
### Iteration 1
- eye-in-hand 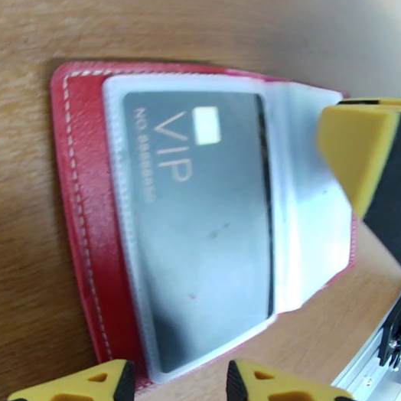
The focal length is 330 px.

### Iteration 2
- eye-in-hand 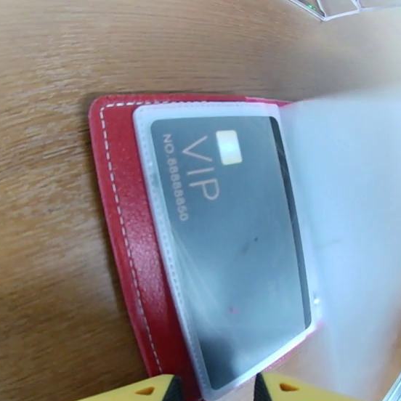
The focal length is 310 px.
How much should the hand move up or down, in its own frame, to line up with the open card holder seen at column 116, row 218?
You need 51 millimeters up.
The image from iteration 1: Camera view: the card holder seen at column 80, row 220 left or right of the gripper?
For the card holder seen at column 80, row 220, it's left.
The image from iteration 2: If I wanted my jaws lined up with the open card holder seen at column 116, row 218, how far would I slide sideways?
It's 30 millimeters to the left.
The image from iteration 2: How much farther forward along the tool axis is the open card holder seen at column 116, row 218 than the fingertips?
The open card holder seen at column 116, row 218: 14 millimeters.
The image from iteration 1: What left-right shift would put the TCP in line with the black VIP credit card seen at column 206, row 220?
Close to 4 millimeters to the right.
